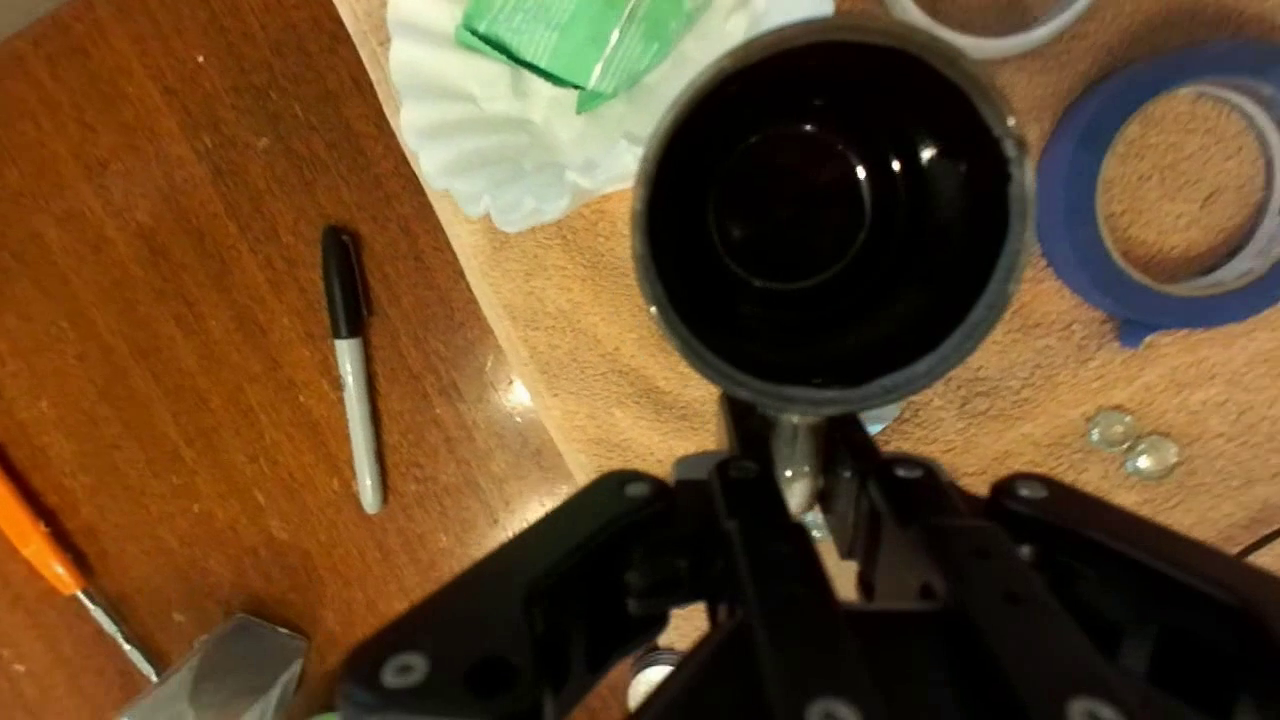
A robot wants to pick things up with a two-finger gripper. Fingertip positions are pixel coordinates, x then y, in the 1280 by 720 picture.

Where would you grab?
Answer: [[326, 377], [390, 373]]

